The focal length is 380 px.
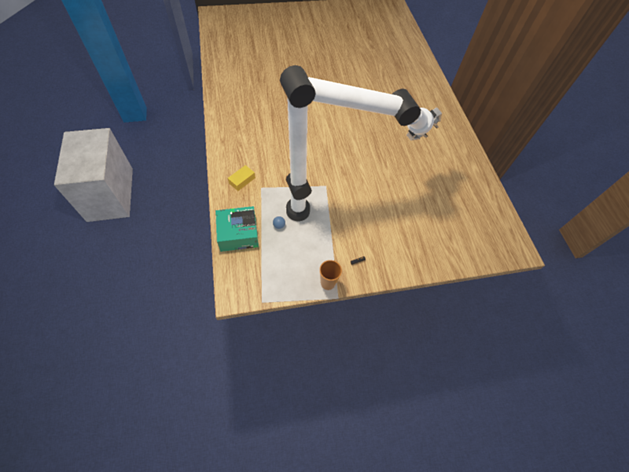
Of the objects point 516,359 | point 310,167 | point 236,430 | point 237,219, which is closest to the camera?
point 237,219

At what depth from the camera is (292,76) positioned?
834mm

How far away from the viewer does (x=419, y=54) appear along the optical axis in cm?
179.2

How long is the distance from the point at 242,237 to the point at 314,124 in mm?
618

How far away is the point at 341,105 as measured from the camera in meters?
0.900

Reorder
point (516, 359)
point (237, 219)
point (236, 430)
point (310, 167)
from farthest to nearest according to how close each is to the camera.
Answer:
point (516, 359), point (236, 430), point (310, 167), point (237, 219)

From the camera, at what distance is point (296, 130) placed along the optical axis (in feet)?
3.112

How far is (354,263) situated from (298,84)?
0.597 metres

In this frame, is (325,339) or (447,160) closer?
(447,160)

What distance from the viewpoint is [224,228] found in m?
1.188

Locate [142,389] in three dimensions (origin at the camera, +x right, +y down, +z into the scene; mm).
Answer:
(-809, 724, 1780)

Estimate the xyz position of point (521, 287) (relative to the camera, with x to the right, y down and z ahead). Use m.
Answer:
(1.175, 0.292, 2.145)

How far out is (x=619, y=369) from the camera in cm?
194.3

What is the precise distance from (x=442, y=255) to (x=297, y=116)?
0.682 m

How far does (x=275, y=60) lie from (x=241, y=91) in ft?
0.839

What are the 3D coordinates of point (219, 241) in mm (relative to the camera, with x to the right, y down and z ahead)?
(-292, 16, 1165)

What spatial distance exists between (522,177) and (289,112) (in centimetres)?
220.6

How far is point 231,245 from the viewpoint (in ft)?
3.923

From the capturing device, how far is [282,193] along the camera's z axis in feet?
4.427

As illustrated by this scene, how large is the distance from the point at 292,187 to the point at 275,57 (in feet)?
2.894

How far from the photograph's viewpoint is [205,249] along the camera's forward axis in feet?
7.090

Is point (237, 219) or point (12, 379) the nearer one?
point (237, 219)
